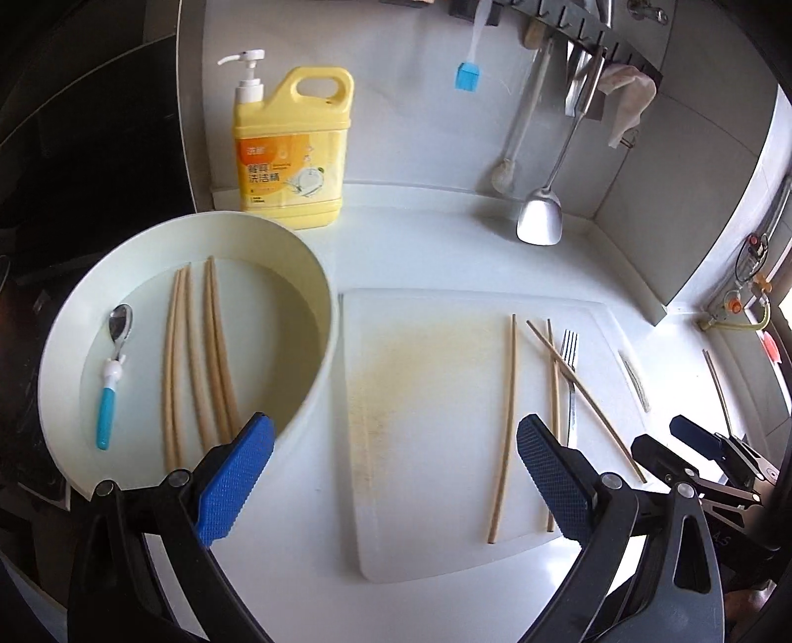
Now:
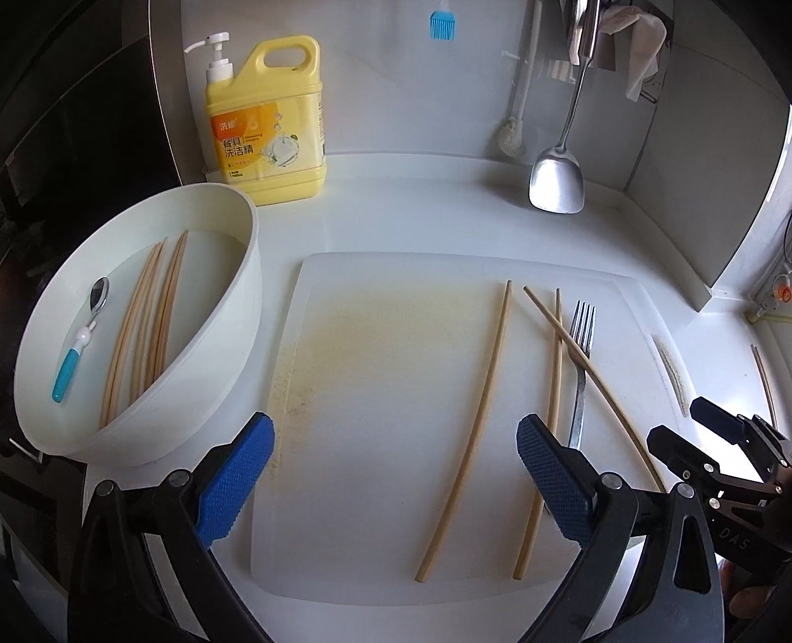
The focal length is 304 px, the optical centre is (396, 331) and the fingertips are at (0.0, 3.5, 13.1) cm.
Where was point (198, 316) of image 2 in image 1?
[257, 352]
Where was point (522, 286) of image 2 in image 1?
[525, 319]
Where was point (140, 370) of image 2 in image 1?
[206, 409]
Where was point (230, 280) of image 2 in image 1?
[280, 314]
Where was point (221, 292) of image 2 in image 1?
[274, 326]
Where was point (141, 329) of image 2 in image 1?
[192, 362]
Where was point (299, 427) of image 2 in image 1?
[381, 444]
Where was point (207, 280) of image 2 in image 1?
[255, 313]
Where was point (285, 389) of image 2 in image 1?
[361, 415]
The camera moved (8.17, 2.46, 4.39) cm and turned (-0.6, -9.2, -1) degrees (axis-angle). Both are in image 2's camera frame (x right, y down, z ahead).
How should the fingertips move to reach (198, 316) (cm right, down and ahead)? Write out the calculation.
Match in image 1: (257, 352)
Lens distortion: too large to triangulate
Depth ≈ 20.6 cm
Right of the camera ≈ -15.8 cm
Down from the camera ≈ -1.2 cm
From the fingertips = (right, down, depth) - fingertips = (-15.8, -1.2, 20.6) - (0.0, 3.5, 13.1) = (-15.8, -4.7, 7.5) cm
Between the fingers? no
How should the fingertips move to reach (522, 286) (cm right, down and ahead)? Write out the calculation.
Match in image 1: (525, 319)
Lens distortion: small
Without the rotation = (525, 319) rotated by (0.6, 9.2, 1) degrees = (588, 318)
Parallax in x = 588 - 522 = 66 px
Pixels from centre = 588 - 396 = 192 px
Depth = (focal length × move right - pixels from centre × move ahead) / parallax = (304 × 8.17 - 192 × 4.39) / 66 = (2483.68 - 842.88) / 66 = 1640.8 / 66 = 24.9 cm
Right of the camera ≈ 11.1 cm
Down from the camera ≈ -3.9 cm
From the fingertips = (right, down, depth) - fingertips = (11.1, -3.9, 24.9) - (0.0, 3.5, 13.1) = (11.1, -7.4, 11.8) cm
Between the fingers? no
